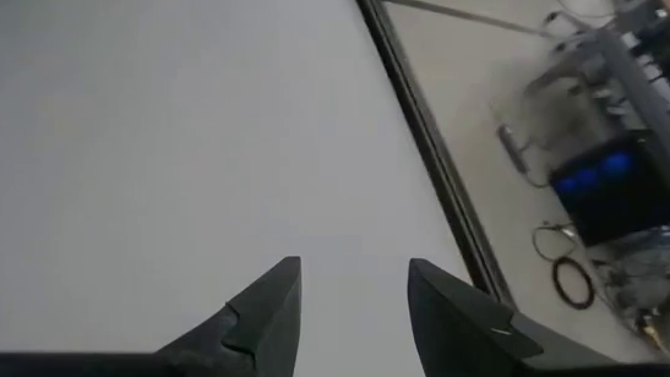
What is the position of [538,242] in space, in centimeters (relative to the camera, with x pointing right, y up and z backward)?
(106.1, -28.8, -209.0)

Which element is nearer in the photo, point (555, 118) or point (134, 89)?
point (134, 89)

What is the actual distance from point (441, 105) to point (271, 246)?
195.9cm

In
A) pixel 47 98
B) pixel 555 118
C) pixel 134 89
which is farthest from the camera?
pixel 555 118

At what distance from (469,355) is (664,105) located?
2770 millimetres

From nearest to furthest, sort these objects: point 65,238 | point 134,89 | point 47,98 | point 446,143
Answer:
point 65,238, point 47,98, point 134,89, point 446,143

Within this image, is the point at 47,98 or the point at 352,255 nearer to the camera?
the point at 47,98

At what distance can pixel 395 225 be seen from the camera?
0.48 meters

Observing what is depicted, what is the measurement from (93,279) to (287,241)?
173 mm

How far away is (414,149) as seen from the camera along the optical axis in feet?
1.83

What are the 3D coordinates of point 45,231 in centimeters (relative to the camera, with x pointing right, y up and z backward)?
(-22.7, -3.4, -29.8)

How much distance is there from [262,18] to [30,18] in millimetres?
253

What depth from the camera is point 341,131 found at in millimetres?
501

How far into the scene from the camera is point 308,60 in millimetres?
526

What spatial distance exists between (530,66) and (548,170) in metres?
0.90

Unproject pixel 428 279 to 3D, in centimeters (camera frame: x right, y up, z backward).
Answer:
(2.1, -2.1, -8.9)

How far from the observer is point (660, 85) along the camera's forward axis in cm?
223.6

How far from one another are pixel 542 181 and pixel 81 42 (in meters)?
2.46

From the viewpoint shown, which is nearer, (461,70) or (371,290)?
(371,290)

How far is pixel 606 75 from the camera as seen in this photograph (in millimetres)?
2675

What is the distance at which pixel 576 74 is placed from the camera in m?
2.78

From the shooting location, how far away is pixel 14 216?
0.29 meters

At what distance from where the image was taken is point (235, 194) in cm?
39.3
